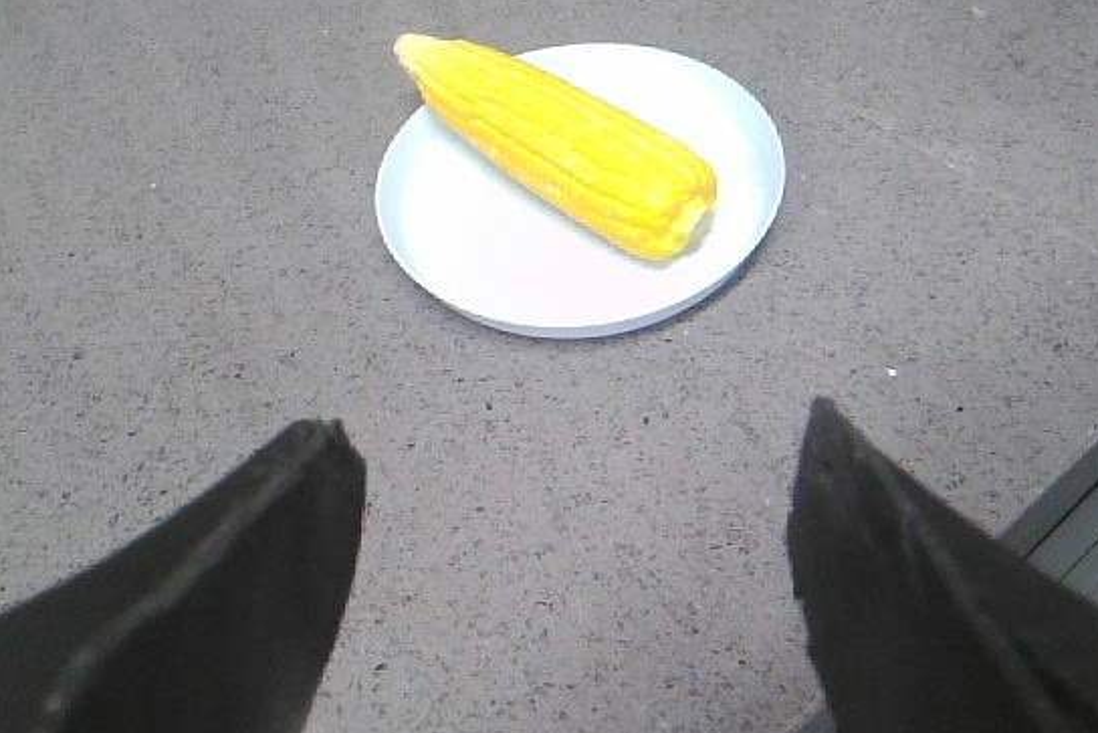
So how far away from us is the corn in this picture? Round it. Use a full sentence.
Measured from the camera, the corn is 40 cm away.

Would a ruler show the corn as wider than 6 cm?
nope

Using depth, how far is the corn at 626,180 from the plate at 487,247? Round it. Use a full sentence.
The direct distance between the corn at 626,180 and the plate at 487,247 works out to 8 cm.

